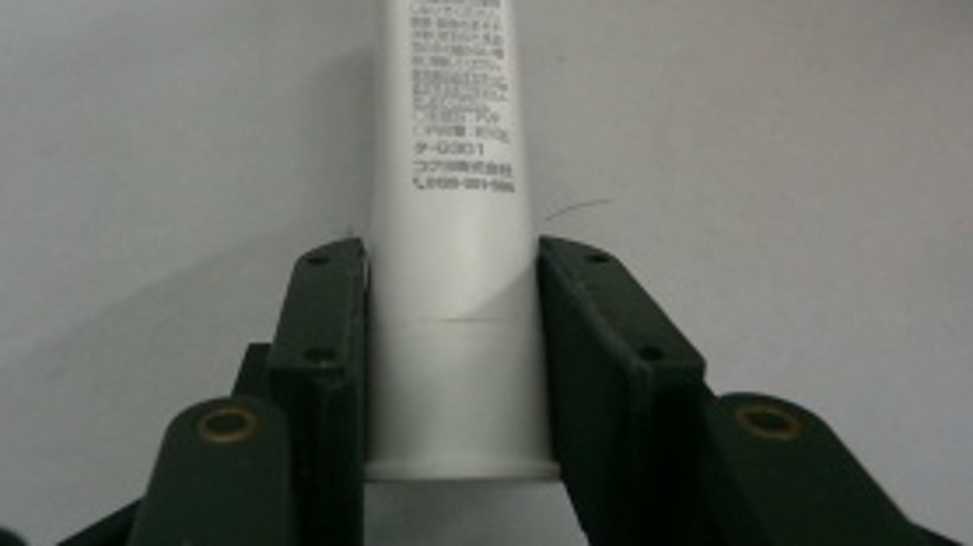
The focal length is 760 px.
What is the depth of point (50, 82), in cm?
12.9
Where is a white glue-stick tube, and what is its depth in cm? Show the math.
Location: (442, 145)
Edge pixels: (376, 176), (526, 176)
Span in pixels = 526 - 376 = 150 px
True span ~ 1.7 cm
Distance = focal length * true span / span in pixels = 760 * 1.7 / 150 = 8.6 cm
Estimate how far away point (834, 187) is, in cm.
15.7
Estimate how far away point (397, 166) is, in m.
0.086
